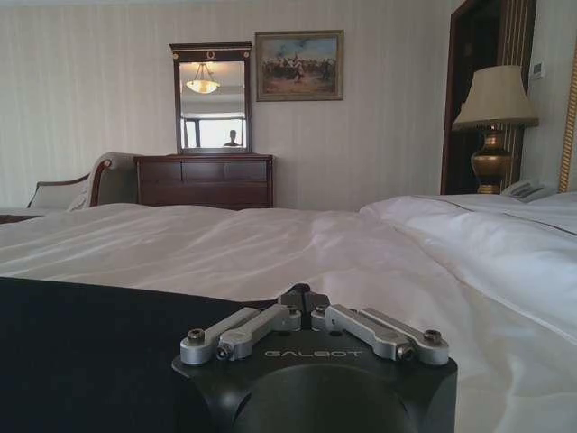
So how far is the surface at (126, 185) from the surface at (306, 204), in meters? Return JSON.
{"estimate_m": 1.63}

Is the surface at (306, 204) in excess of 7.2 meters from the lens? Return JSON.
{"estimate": false}

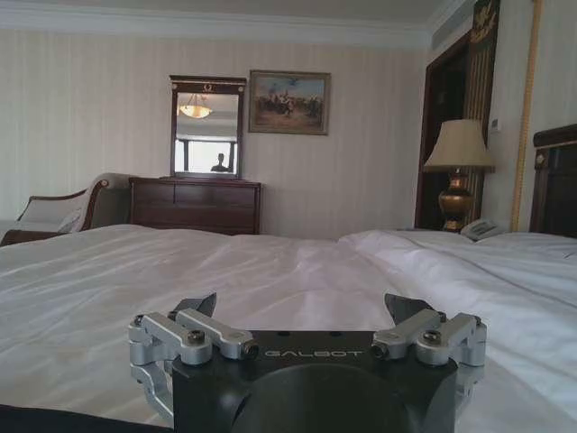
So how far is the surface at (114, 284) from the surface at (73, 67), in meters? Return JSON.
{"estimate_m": 3.65}

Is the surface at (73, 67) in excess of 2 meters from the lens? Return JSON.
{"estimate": true}

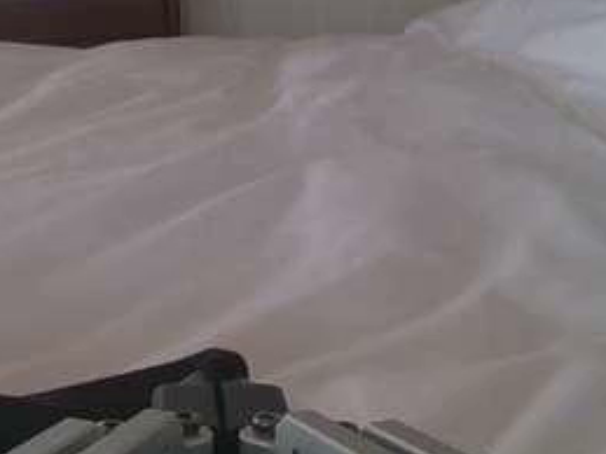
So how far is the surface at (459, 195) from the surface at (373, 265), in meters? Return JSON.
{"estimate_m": 0.10}

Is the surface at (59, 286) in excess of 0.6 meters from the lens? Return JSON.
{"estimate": false}

